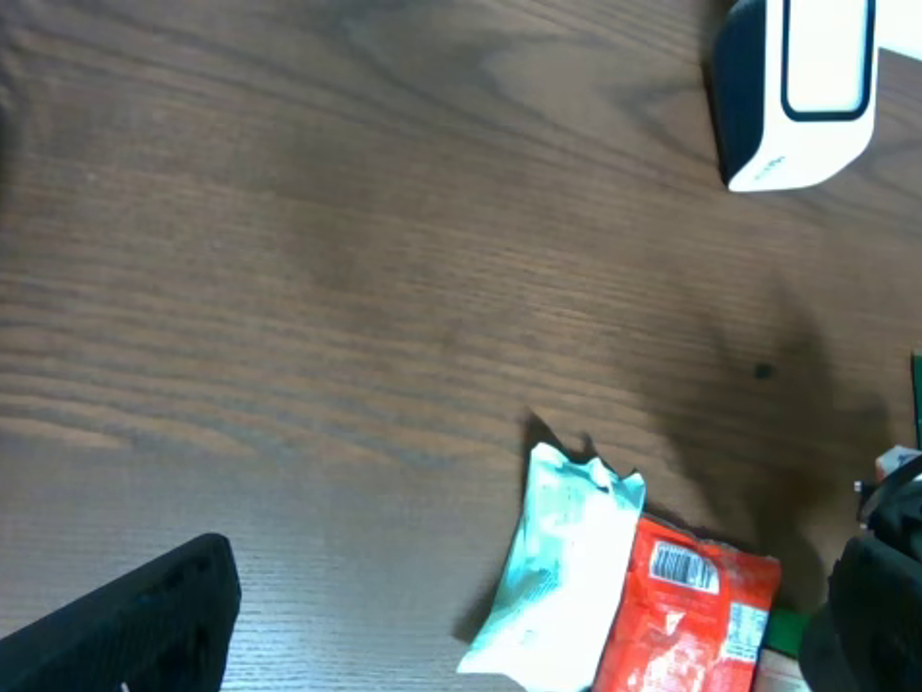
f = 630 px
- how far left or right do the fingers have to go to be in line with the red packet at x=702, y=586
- right: 0.101 m
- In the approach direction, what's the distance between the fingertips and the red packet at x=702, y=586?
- approx. 0.195 m
